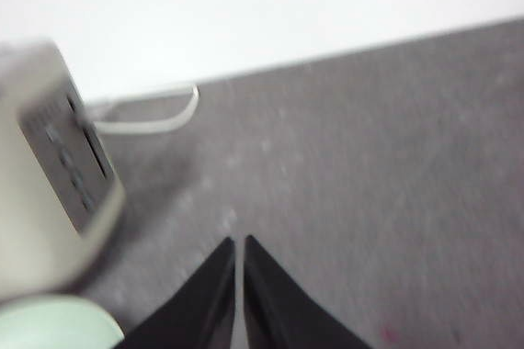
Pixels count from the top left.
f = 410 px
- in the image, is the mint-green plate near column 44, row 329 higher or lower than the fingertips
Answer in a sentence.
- In the image, the mint-green plate near column 44, row 329 appears lower than the fingertips.
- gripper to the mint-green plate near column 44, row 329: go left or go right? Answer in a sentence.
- From the hand's current position, the mint-green plate is to the left.
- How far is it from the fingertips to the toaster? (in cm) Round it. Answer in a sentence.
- The gap from the gripper tips to the toaster is around 23 centimetres.
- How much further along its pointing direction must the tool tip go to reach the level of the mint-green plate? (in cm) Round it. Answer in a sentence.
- Along where the gripper points, the separation between its tips and the mint-green plate is 13 centimetres.
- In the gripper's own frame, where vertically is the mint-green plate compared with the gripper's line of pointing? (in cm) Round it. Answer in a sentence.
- Seen from the wrist camera, the mint-green plate sits off the gripper axis vertically, at 16 centimetres down.
